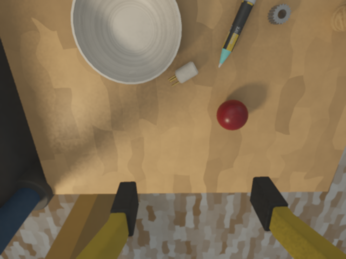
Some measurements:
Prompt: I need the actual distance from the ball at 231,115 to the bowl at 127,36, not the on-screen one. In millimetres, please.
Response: 220 mm

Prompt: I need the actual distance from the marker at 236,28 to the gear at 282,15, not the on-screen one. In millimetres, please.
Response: 76 mm

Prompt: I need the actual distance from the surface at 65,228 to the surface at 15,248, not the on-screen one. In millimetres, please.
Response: 1489 mm

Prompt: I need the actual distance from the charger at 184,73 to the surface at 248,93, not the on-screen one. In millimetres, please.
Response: 133 mm

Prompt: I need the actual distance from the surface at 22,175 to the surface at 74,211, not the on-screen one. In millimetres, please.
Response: 633 mm

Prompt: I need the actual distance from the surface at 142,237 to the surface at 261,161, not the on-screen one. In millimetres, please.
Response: 1706 mm

